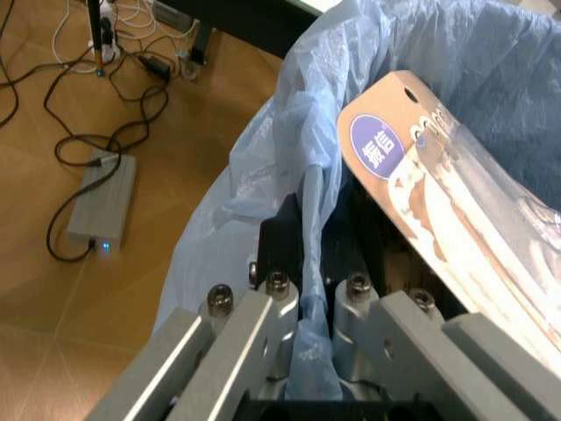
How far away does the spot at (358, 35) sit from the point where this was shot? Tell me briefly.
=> Estimated at 12.1 cm.
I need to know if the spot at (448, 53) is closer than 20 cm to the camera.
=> Yes
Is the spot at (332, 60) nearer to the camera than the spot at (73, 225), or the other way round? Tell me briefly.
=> That would be the spot at (332, 60).
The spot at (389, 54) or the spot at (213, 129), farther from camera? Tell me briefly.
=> Farther: the spot at (213, 129)
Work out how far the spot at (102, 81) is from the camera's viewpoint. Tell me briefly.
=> Depth: 111.6 cm.
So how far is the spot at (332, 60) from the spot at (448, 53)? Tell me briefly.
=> They're about 7.6 cm apart.
